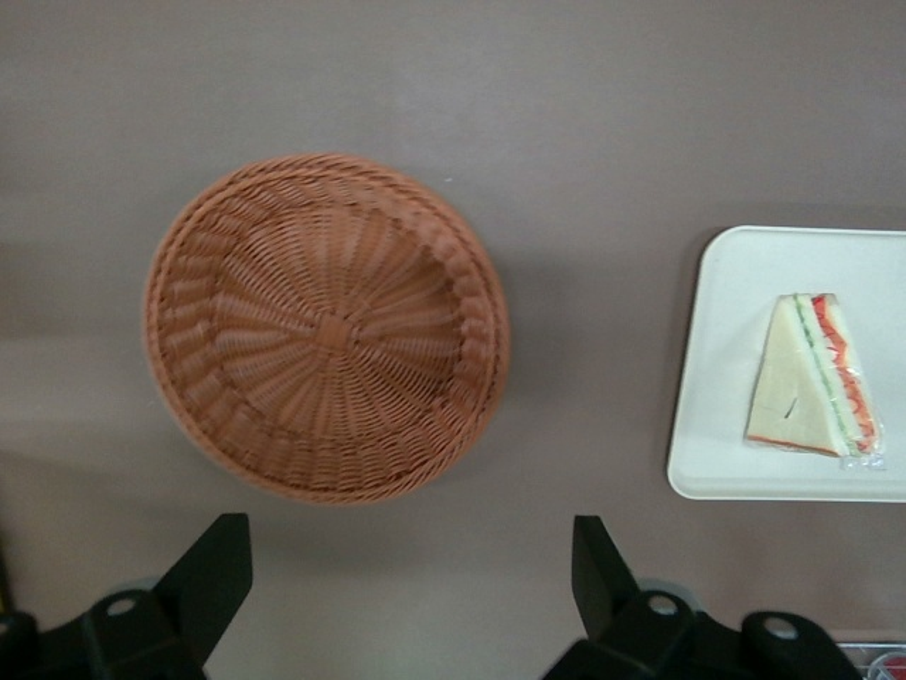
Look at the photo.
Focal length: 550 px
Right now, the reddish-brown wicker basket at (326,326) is thirty-four centimetres from the gripper tips.
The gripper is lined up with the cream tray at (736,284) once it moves twenty-six centimetres right and five centimetres up.
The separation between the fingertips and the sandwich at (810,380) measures forty-one centimetres.
